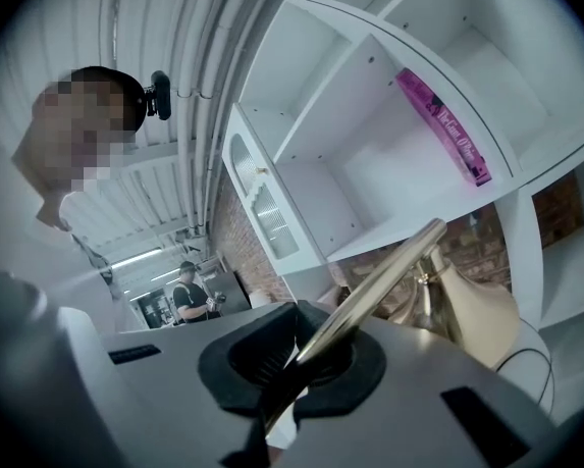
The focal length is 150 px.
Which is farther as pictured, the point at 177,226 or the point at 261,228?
the point at 177,226

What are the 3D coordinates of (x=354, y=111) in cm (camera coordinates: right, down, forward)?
(17.3, -33.8, 33.5)

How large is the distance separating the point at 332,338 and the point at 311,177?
495 millimetres

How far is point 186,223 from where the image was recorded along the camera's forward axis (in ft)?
9.456

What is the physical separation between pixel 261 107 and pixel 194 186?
5.468 feet

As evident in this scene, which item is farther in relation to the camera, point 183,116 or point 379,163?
point 183,116

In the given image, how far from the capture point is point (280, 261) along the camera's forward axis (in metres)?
0.583

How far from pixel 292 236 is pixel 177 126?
132.4 cm

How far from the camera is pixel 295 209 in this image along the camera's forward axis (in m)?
0.421

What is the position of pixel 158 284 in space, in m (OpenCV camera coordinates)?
(-3.269, 1.297, 3.030)

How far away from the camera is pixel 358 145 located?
446mm

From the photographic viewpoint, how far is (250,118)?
0.467m

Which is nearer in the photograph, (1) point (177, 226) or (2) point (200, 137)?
(2) point (200, 137)

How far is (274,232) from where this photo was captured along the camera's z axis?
22.14 inches

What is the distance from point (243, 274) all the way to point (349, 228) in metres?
2.221

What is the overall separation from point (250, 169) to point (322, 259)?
1.360ft

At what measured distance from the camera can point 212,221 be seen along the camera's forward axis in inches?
114.53

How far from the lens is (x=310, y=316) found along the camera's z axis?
91 millimetres

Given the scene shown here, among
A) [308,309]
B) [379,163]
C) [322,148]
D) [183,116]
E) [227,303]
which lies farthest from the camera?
[227,303]

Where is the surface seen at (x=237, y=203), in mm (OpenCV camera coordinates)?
(-583, -325, 1586)

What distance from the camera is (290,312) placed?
101mm

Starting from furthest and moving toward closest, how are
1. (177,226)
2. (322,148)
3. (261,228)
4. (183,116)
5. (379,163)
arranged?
1. (177,226)
2. (183,116)
3. (261,228)
4. (322,148)
5. (379,163)

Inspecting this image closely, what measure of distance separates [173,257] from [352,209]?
13.017 feet
